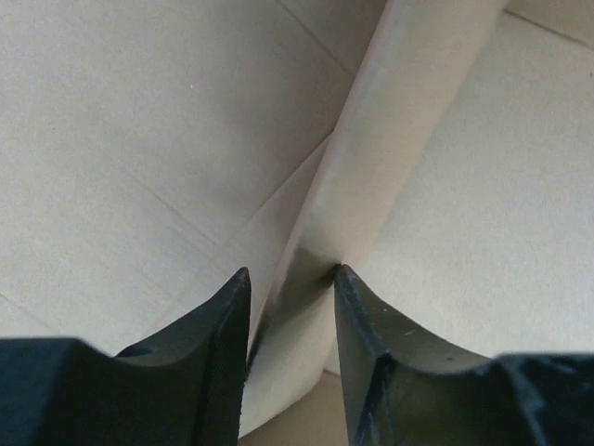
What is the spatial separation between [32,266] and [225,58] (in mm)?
132

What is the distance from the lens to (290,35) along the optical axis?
6.14 inches

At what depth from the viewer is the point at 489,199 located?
0.565ft

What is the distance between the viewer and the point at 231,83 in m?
0.16

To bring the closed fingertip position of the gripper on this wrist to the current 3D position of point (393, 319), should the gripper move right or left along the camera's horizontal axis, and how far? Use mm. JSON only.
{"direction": "right", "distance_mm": 23}

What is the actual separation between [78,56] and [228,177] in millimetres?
78

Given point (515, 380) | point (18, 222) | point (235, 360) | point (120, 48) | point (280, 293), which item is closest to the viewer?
point (515, 380)

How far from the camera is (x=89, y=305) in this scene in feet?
0.63

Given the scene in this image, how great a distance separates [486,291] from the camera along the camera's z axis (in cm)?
18.5

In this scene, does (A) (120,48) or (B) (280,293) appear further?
(A) (120,48)

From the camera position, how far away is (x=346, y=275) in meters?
0.13

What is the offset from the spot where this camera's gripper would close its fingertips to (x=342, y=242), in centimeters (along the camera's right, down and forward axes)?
(1.8, -1.2, 0.4)

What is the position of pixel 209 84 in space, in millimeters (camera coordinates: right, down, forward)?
(-36, -57, 163)

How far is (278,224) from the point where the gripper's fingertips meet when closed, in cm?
3.5

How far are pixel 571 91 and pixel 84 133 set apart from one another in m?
0.20

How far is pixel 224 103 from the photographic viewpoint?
0.541 ft

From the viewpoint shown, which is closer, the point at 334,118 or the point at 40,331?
the point at 334,118

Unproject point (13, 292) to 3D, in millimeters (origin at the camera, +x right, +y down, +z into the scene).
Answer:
(-136, 33, 189)

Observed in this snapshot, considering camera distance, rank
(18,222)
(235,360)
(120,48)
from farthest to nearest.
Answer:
1. (18,222)
2. (120,48)
3. (235,360)

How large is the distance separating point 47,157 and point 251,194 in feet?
0.30

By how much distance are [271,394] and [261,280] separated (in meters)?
0.05

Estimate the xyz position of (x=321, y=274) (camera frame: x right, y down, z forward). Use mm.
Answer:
(9, 19, 149)

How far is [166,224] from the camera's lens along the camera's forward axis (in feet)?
0.59

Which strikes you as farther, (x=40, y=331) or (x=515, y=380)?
(x=40, y=331)

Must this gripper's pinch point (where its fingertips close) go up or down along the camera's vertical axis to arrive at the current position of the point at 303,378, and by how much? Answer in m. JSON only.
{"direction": "down", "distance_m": 0.048}

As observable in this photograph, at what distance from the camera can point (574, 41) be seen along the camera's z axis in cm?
15.1

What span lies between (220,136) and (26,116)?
0.278 ft
